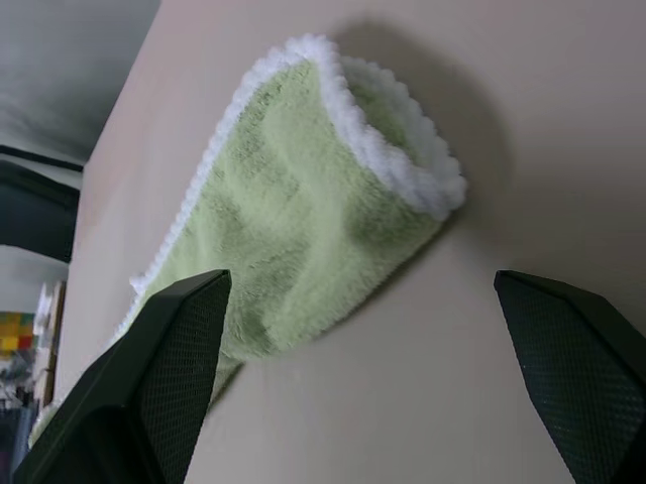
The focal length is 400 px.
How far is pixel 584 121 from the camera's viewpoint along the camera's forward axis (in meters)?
0.086

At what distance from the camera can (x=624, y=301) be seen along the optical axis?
0.263 ft

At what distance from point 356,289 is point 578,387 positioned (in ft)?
0.201

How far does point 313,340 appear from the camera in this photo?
13.8cm

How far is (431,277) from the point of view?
0.349 ft

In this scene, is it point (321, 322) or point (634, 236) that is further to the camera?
point (321, 322)

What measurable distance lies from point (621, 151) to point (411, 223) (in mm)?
47

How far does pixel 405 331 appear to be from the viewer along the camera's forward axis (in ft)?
0.365

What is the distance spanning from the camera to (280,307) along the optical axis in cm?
14.0

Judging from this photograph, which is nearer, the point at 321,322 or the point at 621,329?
the point at 621,329

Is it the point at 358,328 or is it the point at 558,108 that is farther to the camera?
the point at 358,328

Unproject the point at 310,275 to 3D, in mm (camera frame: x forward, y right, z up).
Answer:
(128, -2, -11)

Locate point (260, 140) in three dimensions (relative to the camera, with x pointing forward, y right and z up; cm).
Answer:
(15.5, -2.2, 3.9)

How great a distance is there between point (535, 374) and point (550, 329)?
0.46 inches

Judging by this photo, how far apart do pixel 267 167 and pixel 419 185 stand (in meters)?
0.069

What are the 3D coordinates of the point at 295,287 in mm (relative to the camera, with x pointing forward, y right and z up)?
(134, -7, -16)

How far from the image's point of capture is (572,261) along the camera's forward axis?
8.5cm

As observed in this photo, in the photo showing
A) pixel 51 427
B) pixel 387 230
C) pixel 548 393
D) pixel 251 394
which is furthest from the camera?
pixel 251 394

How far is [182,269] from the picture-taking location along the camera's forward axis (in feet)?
0.673

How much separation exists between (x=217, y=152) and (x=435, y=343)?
12.5 centimetres

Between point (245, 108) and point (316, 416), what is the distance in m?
0.122

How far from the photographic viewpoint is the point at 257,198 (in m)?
0.156

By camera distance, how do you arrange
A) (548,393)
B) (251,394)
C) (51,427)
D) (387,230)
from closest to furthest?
(51,427) < (548,393) < (387,230) < (251,394)
